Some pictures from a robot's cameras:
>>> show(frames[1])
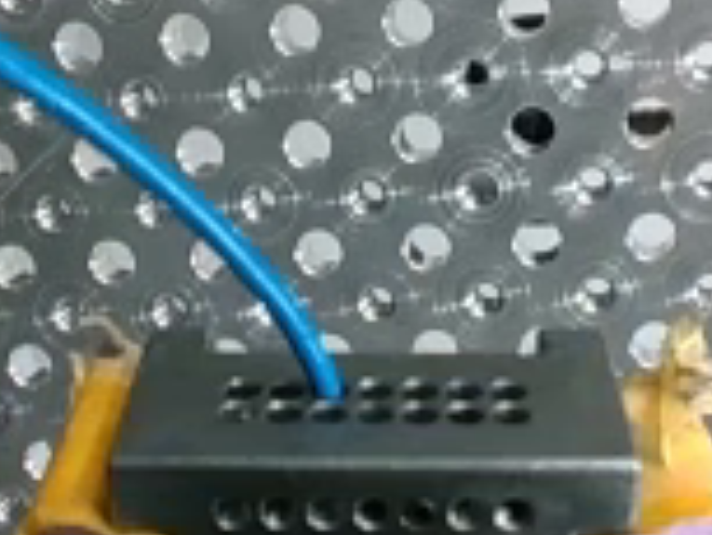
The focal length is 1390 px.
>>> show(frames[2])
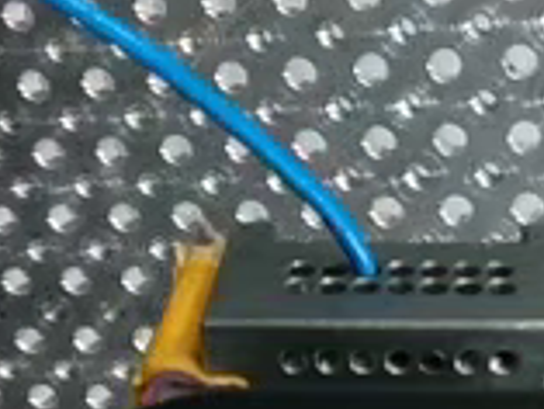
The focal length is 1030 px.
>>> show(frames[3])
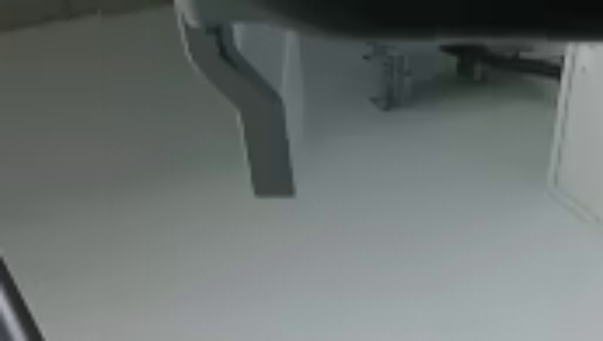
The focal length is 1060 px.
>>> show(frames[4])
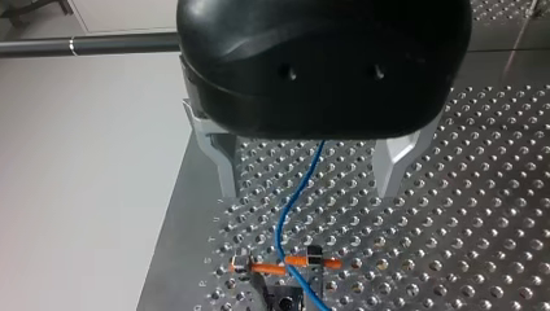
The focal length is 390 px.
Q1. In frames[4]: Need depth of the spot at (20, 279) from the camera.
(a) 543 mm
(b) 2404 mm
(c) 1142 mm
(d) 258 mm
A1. (c)

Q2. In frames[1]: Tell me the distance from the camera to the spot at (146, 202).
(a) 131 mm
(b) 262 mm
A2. (b)

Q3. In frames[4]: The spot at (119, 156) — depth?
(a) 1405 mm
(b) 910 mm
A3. (a)

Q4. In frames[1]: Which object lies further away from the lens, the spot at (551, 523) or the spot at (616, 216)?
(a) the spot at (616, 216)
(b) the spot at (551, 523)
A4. (a)

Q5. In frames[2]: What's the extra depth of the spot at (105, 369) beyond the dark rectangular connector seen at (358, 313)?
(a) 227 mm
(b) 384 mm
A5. (a)

